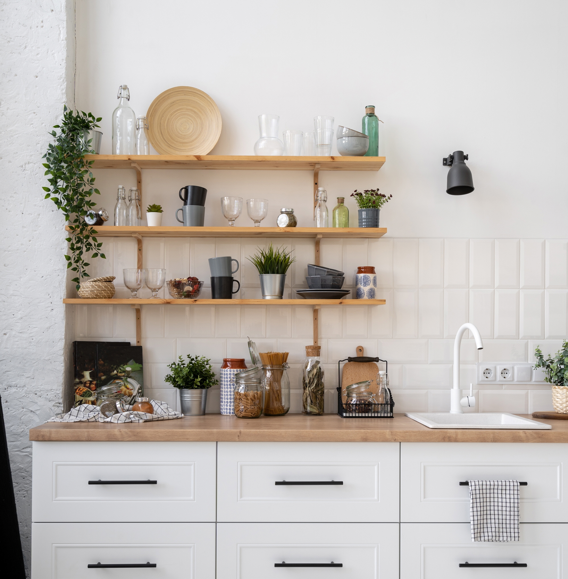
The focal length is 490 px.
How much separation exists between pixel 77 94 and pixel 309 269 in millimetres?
1374

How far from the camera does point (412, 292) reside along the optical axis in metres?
2.34

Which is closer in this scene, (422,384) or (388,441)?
(388,441)

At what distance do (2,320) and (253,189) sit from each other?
49.3 inches

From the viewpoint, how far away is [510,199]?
2.36 m

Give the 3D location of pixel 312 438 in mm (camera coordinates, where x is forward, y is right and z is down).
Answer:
(1762, 101, 530)

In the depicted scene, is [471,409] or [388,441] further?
[471,409]

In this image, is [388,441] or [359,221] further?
[359,221]

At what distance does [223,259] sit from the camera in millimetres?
2143

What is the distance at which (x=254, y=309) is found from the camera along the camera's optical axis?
2316 millimetres

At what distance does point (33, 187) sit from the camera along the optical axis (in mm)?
2176

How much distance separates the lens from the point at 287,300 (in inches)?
83.9

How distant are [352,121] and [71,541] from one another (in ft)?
6.86

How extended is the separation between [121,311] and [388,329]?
1.25 m

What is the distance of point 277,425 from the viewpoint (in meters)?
1.86

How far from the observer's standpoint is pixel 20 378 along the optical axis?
212cm

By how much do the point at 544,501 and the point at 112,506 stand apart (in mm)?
1547

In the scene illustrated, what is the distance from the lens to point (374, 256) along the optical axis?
2340mm

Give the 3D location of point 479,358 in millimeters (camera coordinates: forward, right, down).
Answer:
(2316, 917, 324)

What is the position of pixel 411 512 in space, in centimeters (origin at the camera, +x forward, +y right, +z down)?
(176, 45, 80)

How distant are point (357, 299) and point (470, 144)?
0.96m
